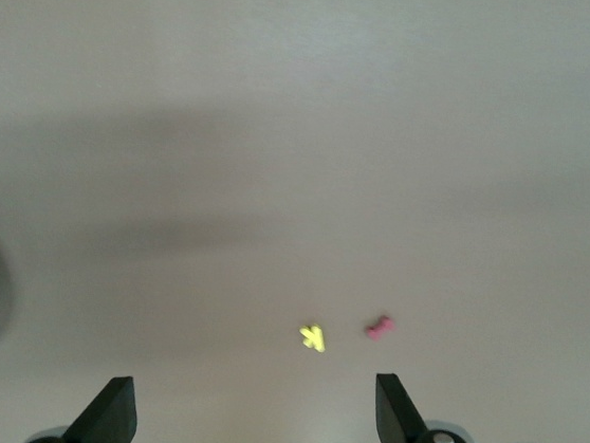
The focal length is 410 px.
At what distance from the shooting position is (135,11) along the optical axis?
36.1 cm

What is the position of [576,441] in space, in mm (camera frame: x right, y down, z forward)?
(420, 328, 609)

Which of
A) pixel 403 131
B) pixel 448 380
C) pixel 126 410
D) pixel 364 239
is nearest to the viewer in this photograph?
pixel 126 410

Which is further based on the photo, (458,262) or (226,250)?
(458,262)

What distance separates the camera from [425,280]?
48.6cm

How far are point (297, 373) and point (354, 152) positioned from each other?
281 millimetres

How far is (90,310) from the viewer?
0.45 meters

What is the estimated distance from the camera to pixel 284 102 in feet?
1.32

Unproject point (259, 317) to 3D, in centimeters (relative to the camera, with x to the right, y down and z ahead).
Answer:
(-4.2, 11.3, 47.6)

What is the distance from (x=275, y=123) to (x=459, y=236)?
245 mm

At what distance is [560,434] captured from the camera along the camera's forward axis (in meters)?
0.60

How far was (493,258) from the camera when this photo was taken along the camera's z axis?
48.7cm

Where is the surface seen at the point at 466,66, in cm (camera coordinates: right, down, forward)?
(16.9, -15.3, 41.1)

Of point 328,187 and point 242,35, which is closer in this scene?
point 242,35

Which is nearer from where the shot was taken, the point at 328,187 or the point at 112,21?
the point at 112,21

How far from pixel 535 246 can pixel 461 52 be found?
0.24 m

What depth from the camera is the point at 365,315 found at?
49.3cm

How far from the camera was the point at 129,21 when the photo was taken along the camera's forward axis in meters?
0.36

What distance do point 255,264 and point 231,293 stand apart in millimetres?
45

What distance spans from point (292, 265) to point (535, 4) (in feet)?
1.15

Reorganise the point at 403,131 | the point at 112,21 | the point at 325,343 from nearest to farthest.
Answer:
the point at 112,21
the point at 403,131
the point at 325,343

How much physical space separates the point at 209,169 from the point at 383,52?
203 mm

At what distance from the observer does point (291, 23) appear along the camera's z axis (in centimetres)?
37.9
